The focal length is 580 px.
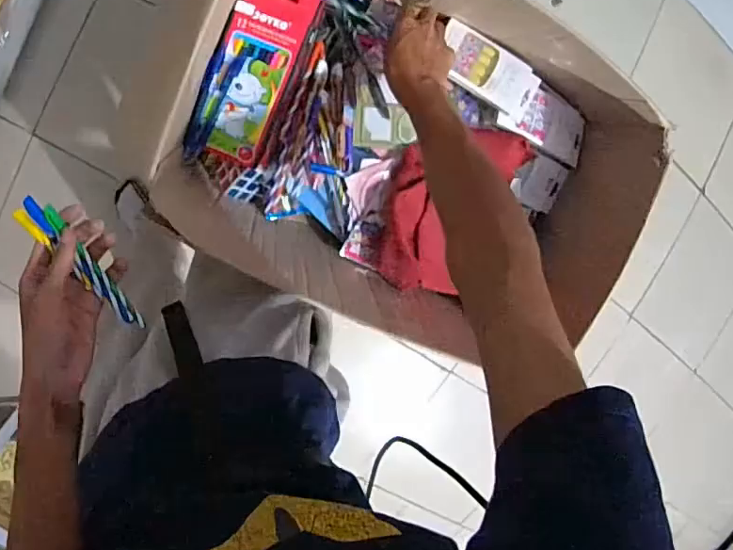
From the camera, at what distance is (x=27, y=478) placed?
0.37 meters

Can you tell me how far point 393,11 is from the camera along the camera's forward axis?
2.173 feet

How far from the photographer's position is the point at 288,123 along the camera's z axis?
26.22 inches

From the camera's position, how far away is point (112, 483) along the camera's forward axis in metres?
0.42

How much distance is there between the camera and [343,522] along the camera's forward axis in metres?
0.30

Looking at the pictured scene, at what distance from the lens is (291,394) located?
1.616ft

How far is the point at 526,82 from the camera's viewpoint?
68.3 cm
